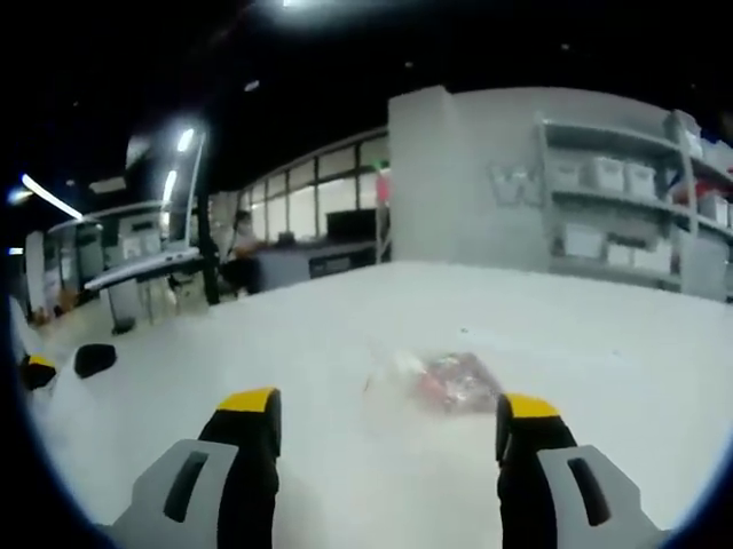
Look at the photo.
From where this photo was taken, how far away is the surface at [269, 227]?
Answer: 482.8 centimeters
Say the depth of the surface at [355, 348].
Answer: 30.1 centimeters
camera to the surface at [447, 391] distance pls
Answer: 18.4 centimeters
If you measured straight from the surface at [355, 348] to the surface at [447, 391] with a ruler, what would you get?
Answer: 14.7 centimeters
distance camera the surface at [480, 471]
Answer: 11.3 centimeters
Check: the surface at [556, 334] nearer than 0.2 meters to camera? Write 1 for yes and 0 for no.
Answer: 0
